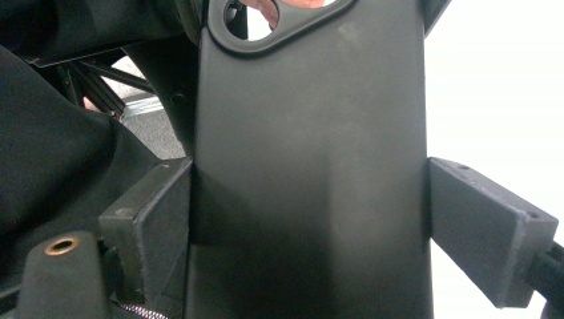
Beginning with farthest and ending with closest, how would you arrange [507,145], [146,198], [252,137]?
1. [507,145]
2. [252,137]
3. [146,198]

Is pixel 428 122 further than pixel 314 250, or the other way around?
pixel 428 122

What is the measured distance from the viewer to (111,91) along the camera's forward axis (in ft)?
5.358

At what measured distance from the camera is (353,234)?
8.2 cm

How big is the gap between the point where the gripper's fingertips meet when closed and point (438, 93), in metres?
0.230

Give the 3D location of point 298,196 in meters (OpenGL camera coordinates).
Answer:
(0.005, -0.011, -0.084)

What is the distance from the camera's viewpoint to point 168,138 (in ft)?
5.078

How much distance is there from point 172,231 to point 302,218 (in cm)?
3.5

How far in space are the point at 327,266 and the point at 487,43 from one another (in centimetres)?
33.5

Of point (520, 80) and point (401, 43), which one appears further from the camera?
point (520, 80)

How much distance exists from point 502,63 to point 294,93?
299mm

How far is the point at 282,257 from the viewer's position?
8.2 centimetres

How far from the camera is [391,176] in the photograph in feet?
0.273

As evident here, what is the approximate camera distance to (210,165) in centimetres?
8.6

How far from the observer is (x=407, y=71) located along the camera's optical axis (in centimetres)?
8.6

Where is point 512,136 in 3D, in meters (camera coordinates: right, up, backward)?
(0.193, 0.019, -0.240)

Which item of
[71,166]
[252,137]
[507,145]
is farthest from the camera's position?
[71,166]

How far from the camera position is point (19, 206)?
0.217 metres

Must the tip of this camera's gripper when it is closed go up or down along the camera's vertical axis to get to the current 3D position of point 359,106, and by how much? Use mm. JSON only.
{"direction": "up", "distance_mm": 22}

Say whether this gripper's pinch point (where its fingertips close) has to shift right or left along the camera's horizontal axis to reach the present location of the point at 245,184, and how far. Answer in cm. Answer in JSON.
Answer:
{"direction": "left", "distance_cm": 1.9}

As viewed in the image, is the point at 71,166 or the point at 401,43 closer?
the point at 401,43

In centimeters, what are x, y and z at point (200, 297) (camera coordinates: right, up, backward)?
(-2.3, -3.9, -8.2)

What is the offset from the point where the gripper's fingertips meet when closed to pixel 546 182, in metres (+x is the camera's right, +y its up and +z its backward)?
(0.188, -0.011, -0.101)

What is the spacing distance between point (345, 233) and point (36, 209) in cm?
25.9

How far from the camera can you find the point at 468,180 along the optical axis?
74 millimetres

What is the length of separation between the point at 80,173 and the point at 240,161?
249 mm

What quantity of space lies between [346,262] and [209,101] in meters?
0.062
